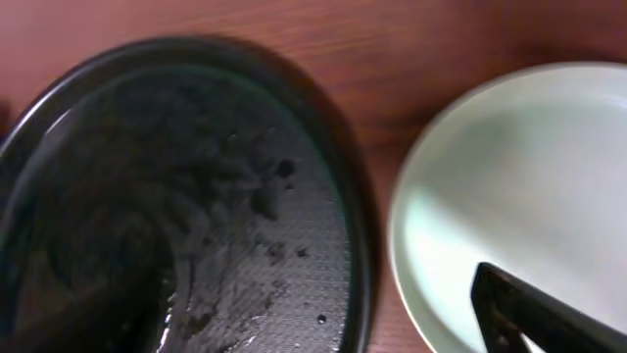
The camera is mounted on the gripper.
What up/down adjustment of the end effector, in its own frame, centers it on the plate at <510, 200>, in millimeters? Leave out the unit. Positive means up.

-22

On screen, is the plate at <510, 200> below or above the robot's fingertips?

above

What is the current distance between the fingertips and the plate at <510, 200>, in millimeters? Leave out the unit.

155

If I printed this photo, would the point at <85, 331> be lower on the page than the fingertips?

yes

